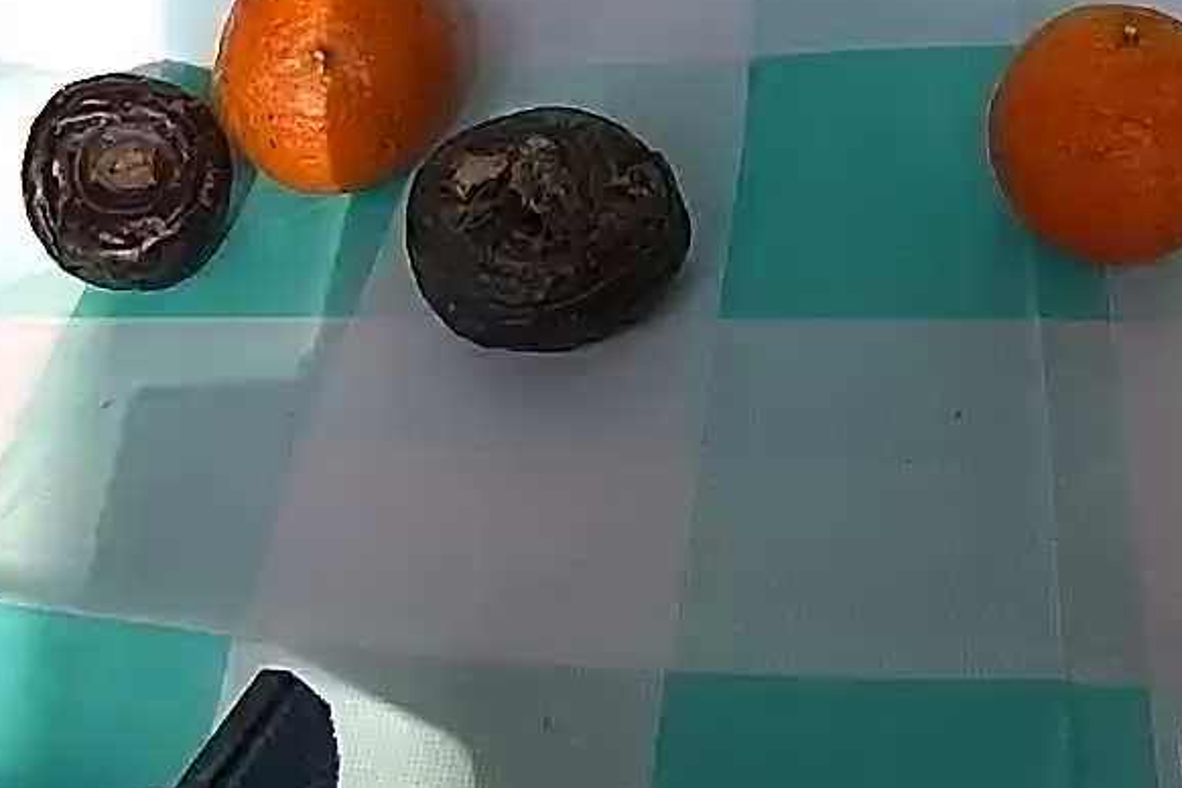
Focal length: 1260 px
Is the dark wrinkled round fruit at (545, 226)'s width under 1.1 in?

No.

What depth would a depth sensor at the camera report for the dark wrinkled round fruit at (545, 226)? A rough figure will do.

I'd estimate 7 in.

